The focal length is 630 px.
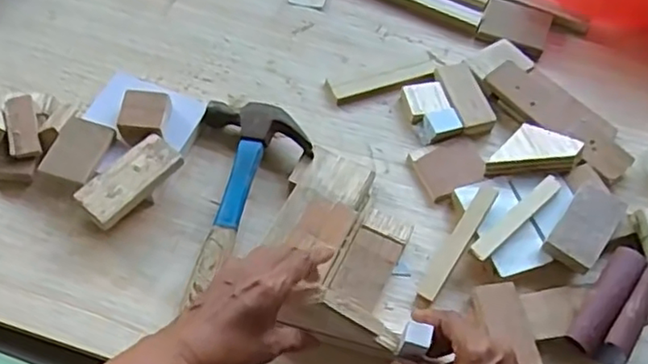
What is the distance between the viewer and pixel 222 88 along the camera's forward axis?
640mm

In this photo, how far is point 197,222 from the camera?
56.1 cm

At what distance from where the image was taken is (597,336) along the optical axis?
481mm

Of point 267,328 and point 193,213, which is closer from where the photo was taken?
point 267,328

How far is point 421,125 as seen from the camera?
24.37 inches

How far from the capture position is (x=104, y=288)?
1.697ft

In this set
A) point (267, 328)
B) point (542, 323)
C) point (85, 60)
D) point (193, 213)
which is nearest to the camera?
point (267, 328)

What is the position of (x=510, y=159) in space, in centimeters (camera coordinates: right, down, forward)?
(17.1, -2.1, 57.5)

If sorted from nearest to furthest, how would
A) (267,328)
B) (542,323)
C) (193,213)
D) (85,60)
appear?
(267,328) → (542,323) → (193,213) → (85,60)

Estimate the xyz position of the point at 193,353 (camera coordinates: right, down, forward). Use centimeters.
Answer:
(-8.1, 10.6, 38.8)

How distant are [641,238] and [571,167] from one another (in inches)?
3.41

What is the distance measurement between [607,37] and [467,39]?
153mm

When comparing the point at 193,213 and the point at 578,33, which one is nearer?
the point at 193,213

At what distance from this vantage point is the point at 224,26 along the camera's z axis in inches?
26.79

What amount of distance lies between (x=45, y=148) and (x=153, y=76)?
0.441 ft

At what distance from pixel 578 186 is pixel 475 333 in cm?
21.2

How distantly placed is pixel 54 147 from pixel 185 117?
124mm

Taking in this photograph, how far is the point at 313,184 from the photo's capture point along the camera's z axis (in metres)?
0.566

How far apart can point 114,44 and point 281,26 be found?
17.9cm

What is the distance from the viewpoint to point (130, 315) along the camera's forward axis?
20.06 inches

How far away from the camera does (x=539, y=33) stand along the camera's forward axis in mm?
689

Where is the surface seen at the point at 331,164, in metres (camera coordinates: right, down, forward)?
(0.007, -0.016, 0.581)

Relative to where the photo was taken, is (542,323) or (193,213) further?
(193,213)
